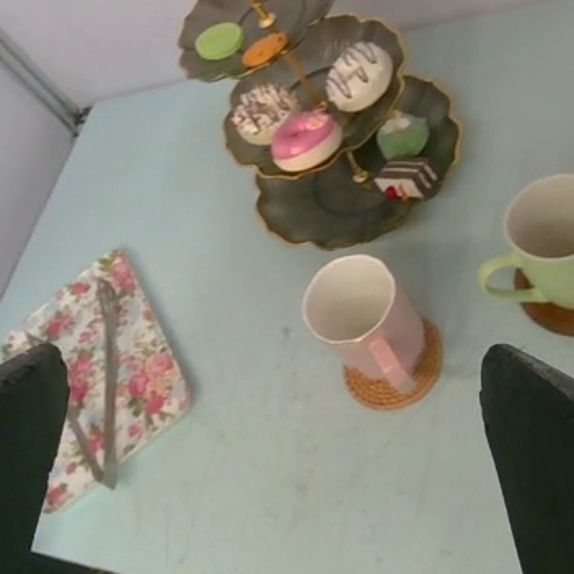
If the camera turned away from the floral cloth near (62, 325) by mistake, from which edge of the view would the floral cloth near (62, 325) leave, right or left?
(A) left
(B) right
A
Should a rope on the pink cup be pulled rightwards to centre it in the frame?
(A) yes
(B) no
B
